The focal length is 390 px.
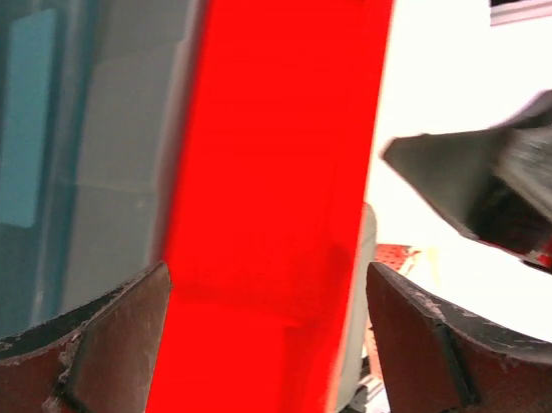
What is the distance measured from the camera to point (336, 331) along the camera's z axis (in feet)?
0.50

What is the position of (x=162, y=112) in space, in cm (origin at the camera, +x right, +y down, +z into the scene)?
(-5.2, -4.3, 18.0)

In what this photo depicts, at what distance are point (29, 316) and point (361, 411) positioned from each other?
24.39 inches

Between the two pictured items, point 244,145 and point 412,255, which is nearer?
point 244,145

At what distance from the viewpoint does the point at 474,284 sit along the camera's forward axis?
0.83 meters

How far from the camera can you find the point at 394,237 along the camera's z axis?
0.69 m

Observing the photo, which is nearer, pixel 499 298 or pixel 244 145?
pixel 244 145

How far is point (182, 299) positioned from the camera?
0.522 ft

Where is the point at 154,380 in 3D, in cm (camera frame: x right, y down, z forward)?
(-5.0, 7.2, 15.8)

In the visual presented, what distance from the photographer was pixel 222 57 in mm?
168

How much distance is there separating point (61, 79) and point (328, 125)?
16.6 cm

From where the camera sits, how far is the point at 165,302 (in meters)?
0.14

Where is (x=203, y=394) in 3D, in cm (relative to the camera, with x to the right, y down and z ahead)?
(-2.9, 7.7, 15.7)

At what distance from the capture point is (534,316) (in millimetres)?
764

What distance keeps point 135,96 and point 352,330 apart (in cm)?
49.0

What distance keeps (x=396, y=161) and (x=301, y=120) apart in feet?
0.22

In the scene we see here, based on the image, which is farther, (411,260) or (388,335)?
(411,260)

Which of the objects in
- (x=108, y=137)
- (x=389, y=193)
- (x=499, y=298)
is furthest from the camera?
(x=499, y=298)

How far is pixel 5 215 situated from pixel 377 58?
24.4 centimetres

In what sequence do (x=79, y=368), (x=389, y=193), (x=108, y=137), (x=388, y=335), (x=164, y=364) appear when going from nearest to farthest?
(x=79, y=368), (x=388, y=335), (x=164, y=364), (x=108, y=137), (x=389, y=193)

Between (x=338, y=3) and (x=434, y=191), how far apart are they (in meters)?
0.10

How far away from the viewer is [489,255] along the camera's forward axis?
81.5 centimetres

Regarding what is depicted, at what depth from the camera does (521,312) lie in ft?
2.55
